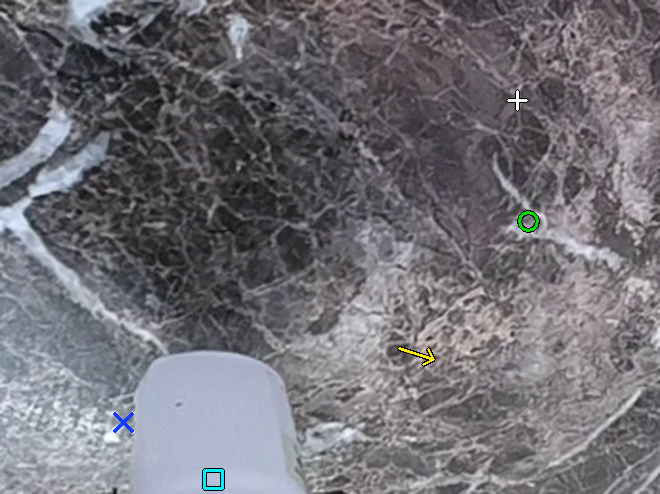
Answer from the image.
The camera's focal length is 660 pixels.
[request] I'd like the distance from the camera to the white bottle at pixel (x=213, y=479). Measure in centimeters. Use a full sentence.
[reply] The z-distance from the camera to the white bottle at pixel (x=213, y=479) is 8.5 centimeters.
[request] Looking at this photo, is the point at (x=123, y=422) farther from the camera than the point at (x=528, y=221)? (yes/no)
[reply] no
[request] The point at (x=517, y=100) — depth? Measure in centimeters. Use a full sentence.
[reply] The distance from the camera to the point at (x=517, y=100) is 15.3 centimeters.
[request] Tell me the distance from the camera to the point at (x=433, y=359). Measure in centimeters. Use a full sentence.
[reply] The range from the camera to the point at (x=433, y=359) is 16.9 centimeters.
